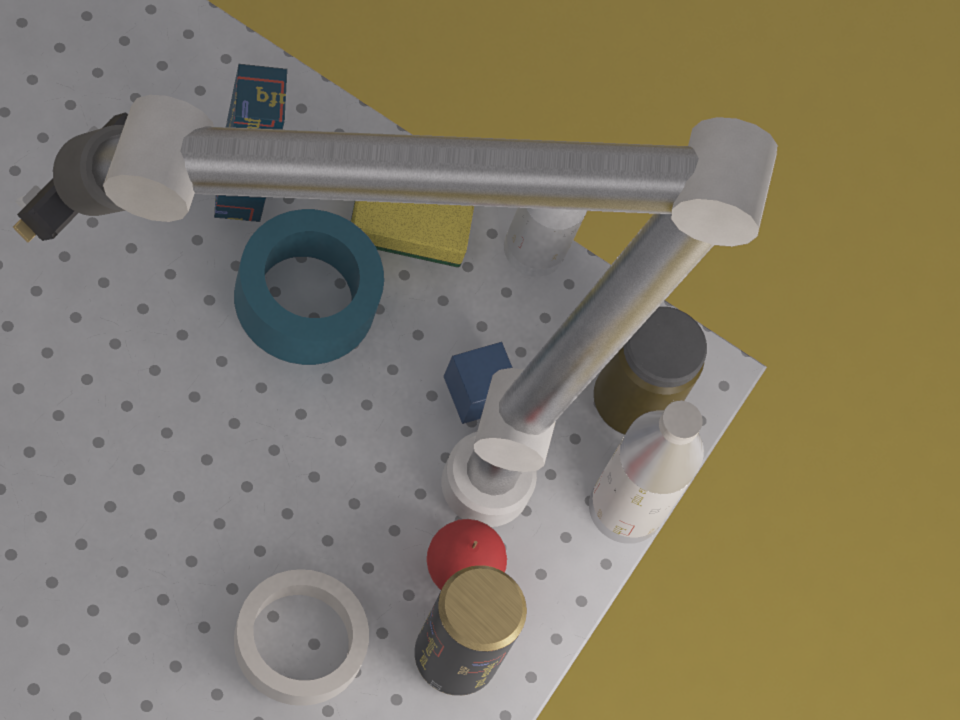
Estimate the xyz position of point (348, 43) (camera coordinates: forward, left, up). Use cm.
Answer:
(315.1, 14.6, 35.1)

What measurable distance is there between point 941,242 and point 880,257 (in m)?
0.077

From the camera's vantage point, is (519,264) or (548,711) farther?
(548,711)

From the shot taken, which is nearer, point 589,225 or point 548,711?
point 548,711

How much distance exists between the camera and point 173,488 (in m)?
2.203

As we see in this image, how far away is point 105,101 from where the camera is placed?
232.5 cm

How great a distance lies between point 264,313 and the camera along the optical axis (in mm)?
2222

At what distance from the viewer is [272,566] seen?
7.190 feet

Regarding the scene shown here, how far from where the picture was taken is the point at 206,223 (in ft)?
7.538

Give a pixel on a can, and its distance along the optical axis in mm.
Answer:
(470, 630), 2070 mm

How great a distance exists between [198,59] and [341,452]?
365 millimetres

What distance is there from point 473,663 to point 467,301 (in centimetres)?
34.6

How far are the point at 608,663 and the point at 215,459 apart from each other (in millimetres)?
810

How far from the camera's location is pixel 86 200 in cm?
183.7

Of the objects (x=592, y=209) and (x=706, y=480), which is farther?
(x=706, y=480)

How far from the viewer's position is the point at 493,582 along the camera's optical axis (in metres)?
2.088

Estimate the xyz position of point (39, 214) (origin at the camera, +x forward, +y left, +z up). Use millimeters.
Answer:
(1870, 290, 96)

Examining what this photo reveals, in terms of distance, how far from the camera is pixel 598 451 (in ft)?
7.477
